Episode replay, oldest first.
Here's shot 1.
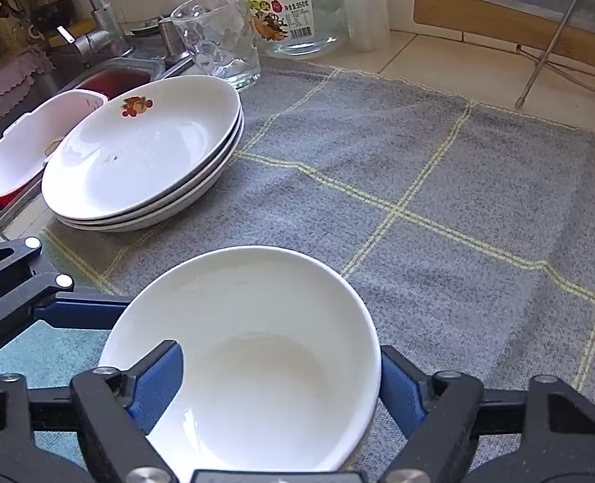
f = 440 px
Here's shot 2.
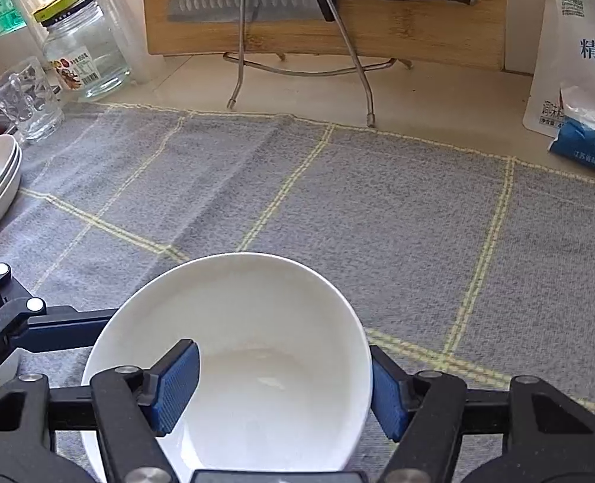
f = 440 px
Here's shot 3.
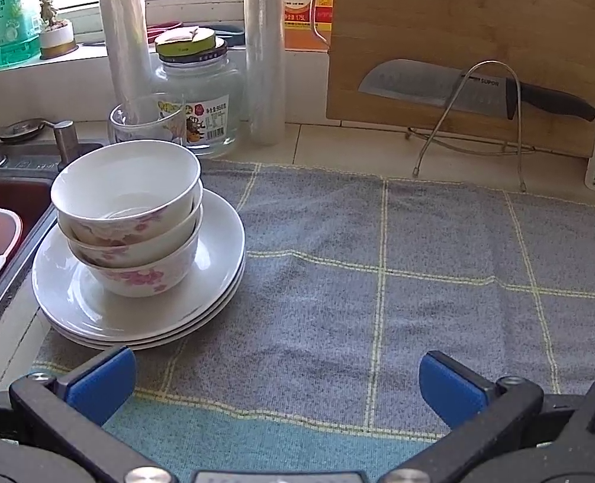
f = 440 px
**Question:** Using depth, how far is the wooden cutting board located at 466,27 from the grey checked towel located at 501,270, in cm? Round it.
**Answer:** 28

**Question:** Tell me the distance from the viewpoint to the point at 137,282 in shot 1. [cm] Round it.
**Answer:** 28

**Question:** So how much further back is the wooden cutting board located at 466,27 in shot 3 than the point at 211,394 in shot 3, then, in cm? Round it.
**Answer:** 15

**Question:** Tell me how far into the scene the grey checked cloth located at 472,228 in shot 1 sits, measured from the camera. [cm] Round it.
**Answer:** 26

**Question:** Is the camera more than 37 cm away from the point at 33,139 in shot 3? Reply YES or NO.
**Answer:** YES

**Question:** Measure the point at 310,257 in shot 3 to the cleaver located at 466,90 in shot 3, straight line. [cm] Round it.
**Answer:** 26

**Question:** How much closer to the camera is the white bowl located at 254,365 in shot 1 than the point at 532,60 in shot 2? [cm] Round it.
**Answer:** 18

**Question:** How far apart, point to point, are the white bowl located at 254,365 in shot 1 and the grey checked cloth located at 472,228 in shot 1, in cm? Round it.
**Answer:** 17

